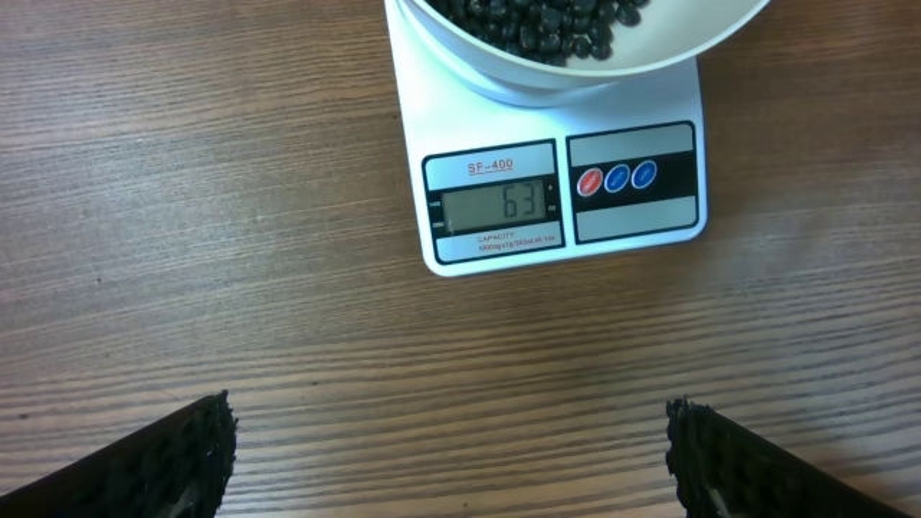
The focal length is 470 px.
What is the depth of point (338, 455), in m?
0.260
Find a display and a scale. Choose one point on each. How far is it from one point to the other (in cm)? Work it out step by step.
Display: at (507, 203), depth: about 23.8 cm
Scale: at (564, 179), depth: about 23.8 cm
Offset in the image plane: about 3.2 cm
Depth offset = 23.8 - 23.8 = 0.0 cm
Straight-line distance = sqrt(offset in the image plane^2 + depth offset^2) = sqrt(3.2^2 + 0.0^2) = 3.2 cm
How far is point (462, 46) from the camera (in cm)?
15.7
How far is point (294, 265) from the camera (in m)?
0.253
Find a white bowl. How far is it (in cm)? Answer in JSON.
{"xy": [685, 26], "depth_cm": 18.8}
